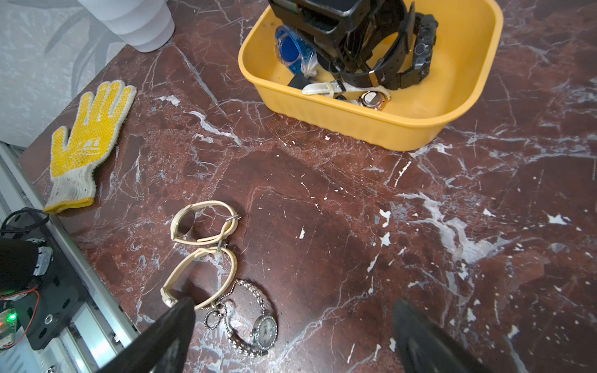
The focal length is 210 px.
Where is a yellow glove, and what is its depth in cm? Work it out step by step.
Location: (79, 152)
Opposite edges: (54, 213), (107, 82)
Apparent size = √((107 - 54)² + (213 - 82)²) = 141 px
Real size ≈ 23.4 cm
Depth = focal length · real size / apparent size = 210 · 23.4 / 141 = 34.9 cm
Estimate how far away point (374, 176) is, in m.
0.232
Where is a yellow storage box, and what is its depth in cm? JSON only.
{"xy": [421, 108], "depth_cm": 24.2}
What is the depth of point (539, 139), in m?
0.209
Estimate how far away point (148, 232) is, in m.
0.269
